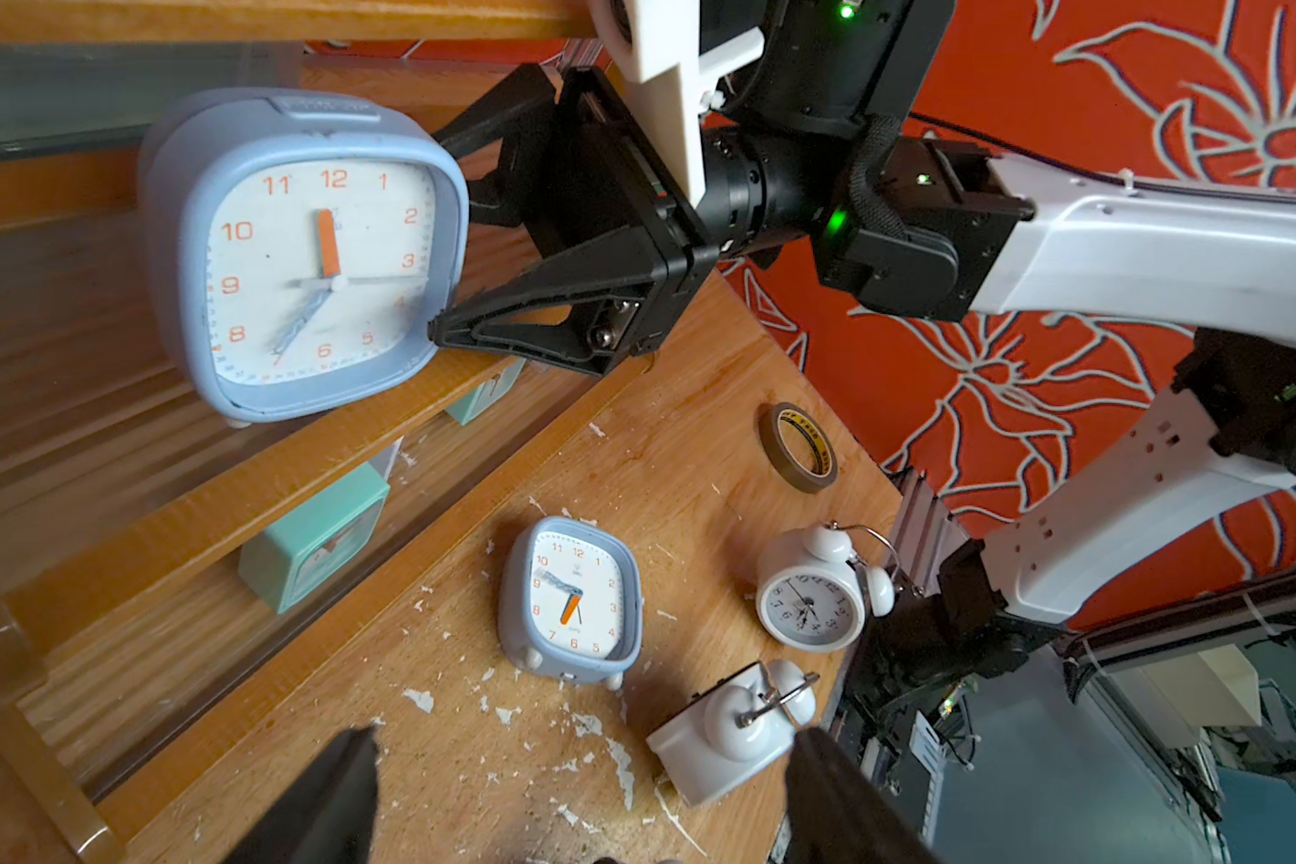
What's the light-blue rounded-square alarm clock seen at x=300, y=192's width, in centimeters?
My estimate is 9.3 cm.
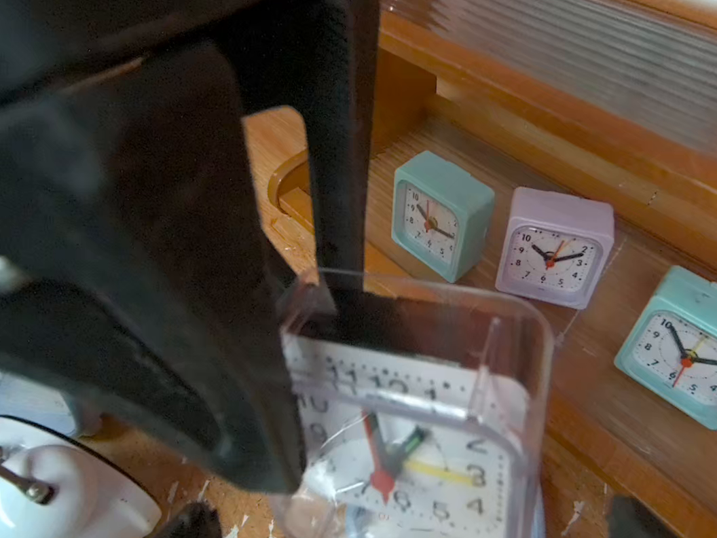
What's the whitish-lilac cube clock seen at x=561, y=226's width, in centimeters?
My estimate is 5.9 cm.
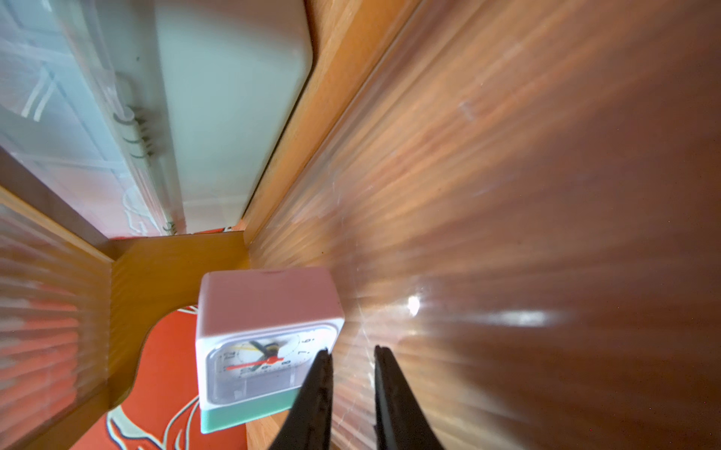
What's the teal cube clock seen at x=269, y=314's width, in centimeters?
My estimate is 7.0 cm.
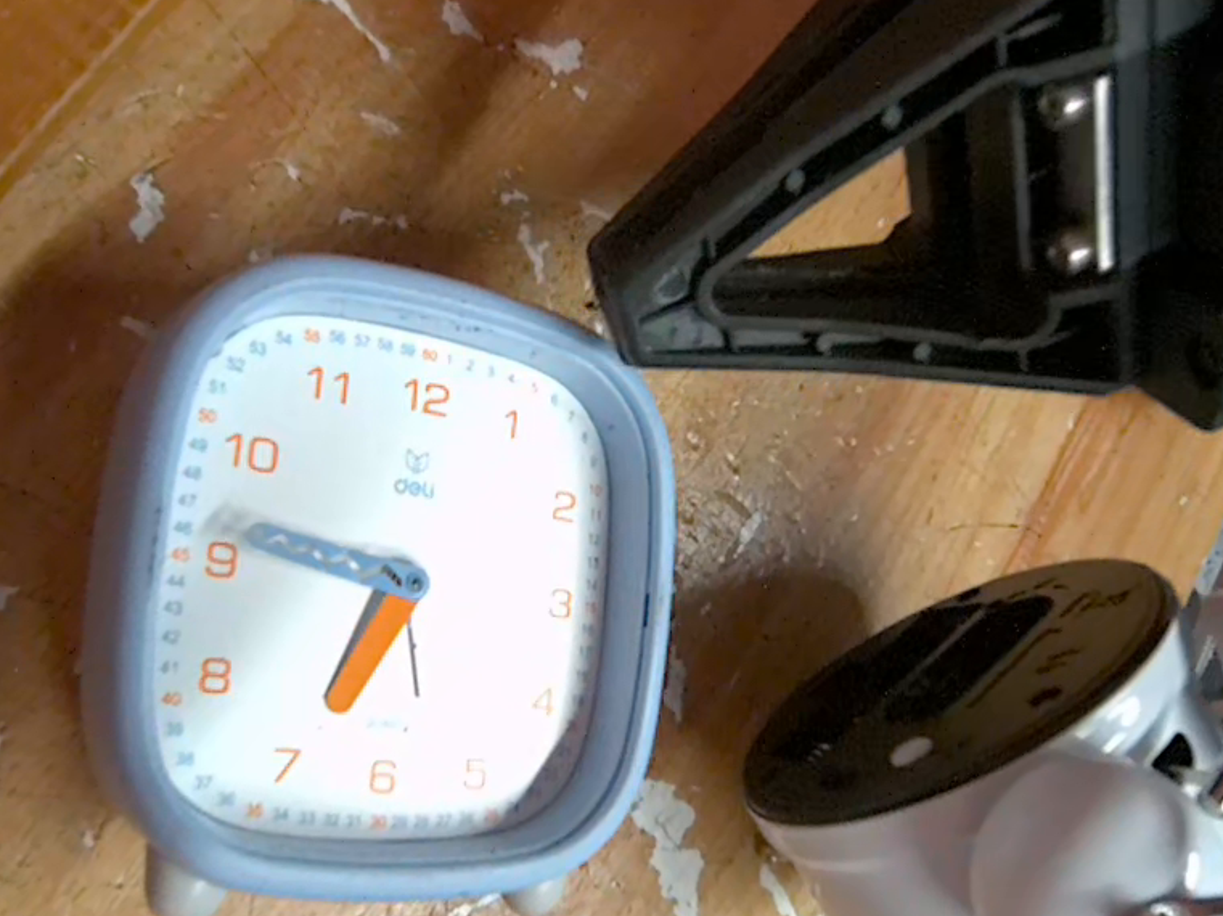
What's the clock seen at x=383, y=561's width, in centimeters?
My estimate is 8.9 cm.
